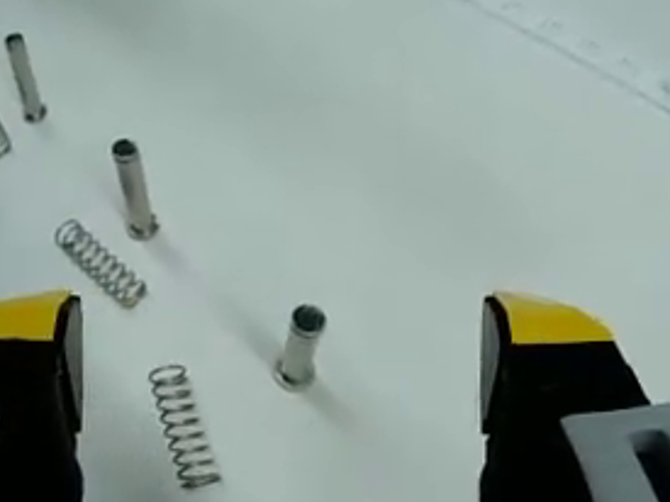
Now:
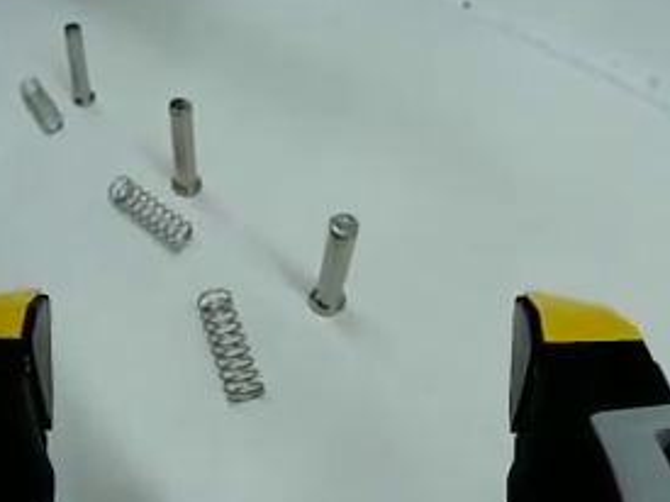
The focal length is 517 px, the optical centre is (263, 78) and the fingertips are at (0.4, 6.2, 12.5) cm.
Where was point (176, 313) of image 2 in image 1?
[128, 383]
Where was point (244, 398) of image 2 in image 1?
[200, 484]
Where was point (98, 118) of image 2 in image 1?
[50, 136]
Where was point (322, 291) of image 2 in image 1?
[288, 364]
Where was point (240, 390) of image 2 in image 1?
[195, 476]
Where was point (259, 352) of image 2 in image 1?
[215, 433]
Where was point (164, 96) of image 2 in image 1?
[110, 131]
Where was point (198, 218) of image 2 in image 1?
[153, 268]
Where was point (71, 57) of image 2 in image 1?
[16, 70]
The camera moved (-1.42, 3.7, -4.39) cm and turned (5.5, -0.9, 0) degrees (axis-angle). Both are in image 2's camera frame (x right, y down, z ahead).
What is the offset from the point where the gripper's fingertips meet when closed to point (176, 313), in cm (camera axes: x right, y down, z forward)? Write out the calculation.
Same point in image 1: (128, 383)
Lens distortion: too large to triangulate
Depth by eye ≈ 21.4 cm
Right of the camera ≈ -3.9 cm
Down from the camera ≈ 10.6 cm
From the fingertips = (right, down, depth) − fingertips = (-3.9, 10.6, 21.4) − (0.4, 6.2, 12.5) = (-4.3, 4.4, 8.9) cm
If I closed now, would that point be between the fingertips? no
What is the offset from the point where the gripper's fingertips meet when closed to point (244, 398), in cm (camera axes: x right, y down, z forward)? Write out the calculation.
Same point in image 1: (200, 484)
Lens distortion: too large to triangulate
Depth by eye ≈ 17.9 cm
Right of the camera ≈ -0.8 cm
Down from the camera ≈ 12.8 cm
From the fingertips = (right, down, depth) − fingertips = (-0.8, 12.8, 17.9) − (0.4, 6.2, 12.5) = (-1.2, 6.6, 5.4) cm
If I closed now, would that point be between the fingertips? no
